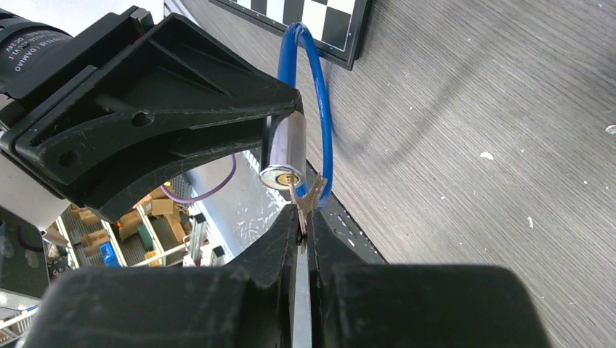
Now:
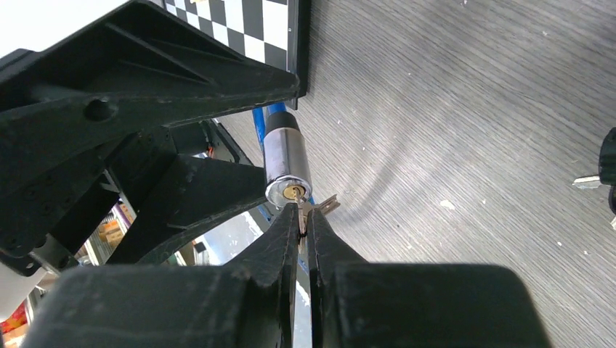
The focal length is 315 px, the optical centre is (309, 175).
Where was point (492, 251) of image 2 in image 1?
[523, 194]
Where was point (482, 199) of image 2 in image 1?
[521, 149]
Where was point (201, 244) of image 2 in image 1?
[201, 216]
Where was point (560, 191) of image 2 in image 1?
[593, 137]
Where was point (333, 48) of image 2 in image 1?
[395, 15]
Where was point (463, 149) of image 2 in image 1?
[510, 105]
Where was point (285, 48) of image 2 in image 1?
[349, 12]
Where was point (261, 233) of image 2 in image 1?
[279, 197]
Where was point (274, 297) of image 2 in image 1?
on the gripper
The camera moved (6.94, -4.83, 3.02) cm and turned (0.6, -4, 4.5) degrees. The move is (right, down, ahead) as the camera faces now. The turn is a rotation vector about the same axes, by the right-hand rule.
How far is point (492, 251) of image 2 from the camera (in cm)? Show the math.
Match in image 1: (523, 194)
Lens distortion: small
Corrected for the turn = (523, 194) rotated by (-0.6, 4, -4.5) degrees = (558, 180)
Shift in y = 180 − 251 = -71 px
Pixels from centre = 180 − 175 = 5 px
Depth = (focal length × move down − pixels from centre × move ahead) / shift = (315 × (-4.83) − 5 × 3.02) / (-71) = (-1521.45 − 15.1) / (-71) = -1536.55 / (-71) = 21.6 cm
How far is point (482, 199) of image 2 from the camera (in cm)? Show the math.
Match in image 1: (521, 149)
Lens distortion: small
Corrected for the turn = (521, 149) rotated by (-0.6, 4, -4.5) degrees = (552, 133)
Shift in x = 552 − 482 = 70 px
Pixels from centre = 552 − 309 = 243 px
Depth = (focal length × move right − pixels from centre × move ahead) / shift = (315 × 6.94 − 243 × 3.02) / 70 = (2186.1 − 733.86) / 70 = 1452.24 / 70 = 20.7 cm
